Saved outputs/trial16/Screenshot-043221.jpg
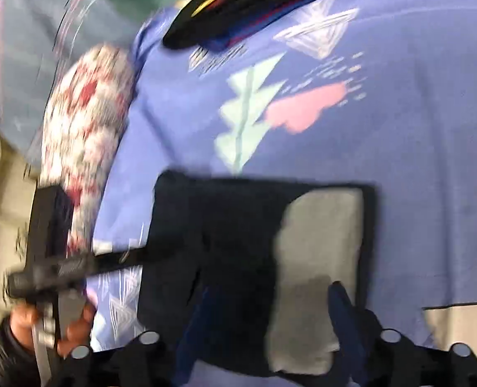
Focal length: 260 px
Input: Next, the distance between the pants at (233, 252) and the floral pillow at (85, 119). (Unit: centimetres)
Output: 57.4
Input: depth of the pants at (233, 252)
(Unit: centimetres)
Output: 18.4
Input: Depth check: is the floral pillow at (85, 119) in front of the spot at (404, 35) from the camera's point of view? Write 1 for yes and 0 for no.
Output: 0
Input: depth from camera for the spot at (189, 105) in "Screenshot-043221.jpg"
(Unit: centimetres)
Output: 39.4
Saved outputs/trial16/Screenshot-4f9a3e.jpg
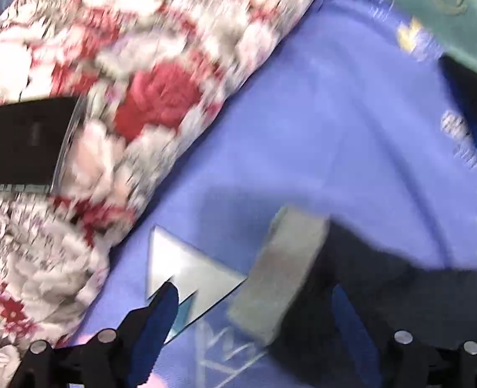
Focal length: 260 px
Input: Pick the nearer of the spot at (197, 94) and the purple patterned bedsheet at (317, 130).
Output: spot at (197, 94)
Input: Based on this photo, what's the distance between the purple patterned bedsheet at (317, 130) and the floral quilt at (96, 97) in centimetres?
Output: 23.5
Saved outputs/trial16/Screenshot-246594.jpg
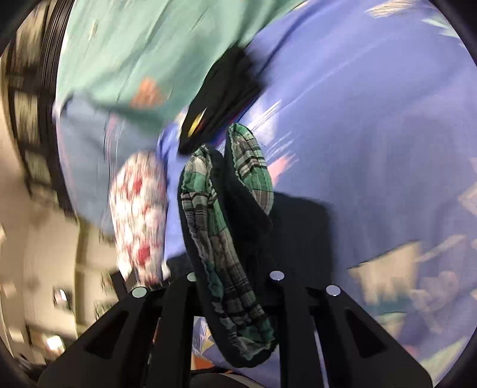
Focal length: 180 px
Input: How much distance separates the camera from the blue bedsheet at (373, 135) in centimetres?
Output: 18.0
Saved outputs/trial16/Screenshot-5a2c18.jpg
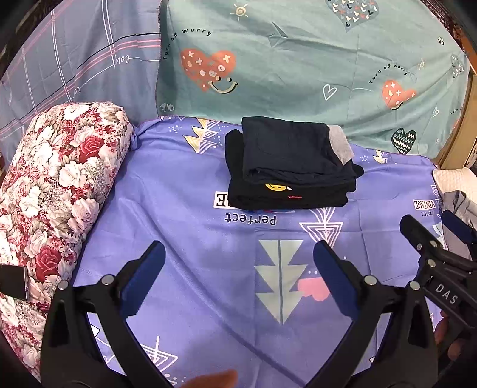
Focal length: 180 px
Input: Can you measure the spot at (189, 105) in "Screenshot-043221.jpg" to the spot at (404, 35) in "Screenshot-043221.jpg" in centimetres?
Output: 32.3
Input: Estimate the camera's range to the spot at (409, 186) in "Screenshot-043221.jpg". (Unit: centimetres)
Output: 15.3
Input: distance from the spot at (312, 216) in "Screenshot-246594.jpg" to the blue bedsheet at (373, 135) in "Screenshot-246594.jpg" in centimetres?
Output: 14.1
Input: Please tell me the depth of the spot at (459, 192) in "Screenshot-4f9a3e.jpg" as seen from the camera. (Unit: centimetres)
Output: 26.3
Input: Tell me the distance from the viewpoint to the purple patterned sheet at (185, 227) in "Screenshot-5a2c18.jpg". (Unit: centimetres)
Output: 35.3
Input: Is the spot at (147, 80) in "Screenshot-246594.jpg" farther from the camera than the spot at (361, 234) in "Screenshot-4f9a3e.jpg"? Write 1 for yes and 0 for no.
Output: 1
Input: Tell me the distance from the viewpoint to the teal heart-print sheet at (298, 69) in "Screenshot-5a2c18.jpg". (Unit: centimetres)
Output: 38.7
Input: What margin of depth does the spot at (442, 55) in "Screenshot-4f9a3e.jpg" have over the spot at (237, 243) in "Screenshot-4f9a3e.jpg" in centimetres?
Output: 11.6
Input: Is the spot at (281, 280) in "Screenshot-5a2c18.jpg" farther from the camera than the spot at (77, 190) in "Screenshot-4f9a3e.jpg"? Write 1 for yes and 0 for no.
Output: 1
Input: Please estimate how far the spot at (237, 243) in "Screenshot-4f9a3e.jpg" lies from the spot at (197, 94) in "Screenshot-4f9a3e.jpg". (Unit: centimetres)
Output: 13.5
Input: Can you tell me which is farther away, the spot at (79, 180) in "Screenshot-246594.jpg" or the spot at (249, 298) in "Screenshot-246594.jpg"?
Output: spot at (79, 180) in "Screenshot-246594.jpg"
